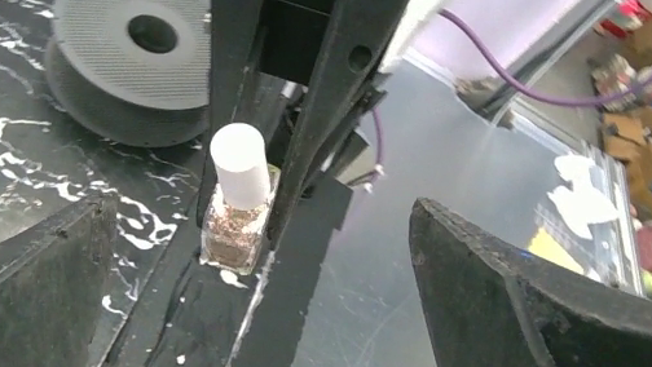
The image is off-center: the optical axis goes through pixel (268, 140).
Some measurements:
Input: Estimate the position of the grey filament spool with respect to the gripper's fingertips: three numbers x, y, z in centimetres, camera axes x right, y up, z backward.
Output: (-13.6, 10.5, -40.2)
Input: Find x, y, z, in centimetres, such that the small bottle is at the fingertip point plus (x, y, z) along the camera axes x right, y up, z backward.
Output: (-0.9, -0.9, -3.6)
